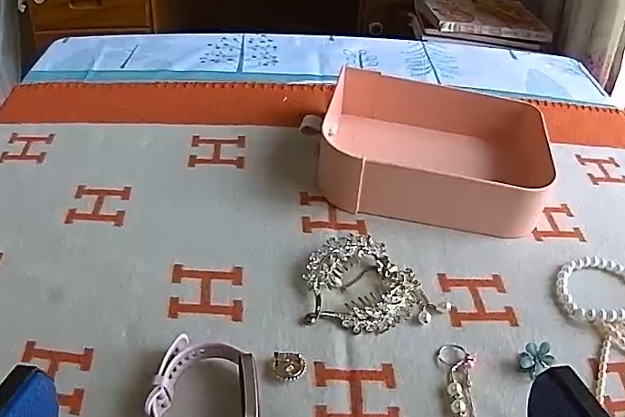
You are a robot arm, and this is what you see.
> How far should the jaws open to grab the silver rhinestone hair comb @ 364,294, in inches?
3.0 inches
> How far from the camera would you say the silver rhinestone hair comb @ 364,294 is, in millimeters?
344 millimeters
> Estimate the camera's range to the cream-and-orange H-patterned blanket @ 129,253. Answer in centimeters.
36.5 centimeters
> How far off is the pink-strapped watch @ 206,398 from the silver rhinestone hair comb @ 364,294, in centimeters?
11.9 centimeters
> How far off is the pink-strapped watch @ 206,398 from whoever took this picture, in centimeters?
28.7 centimeters
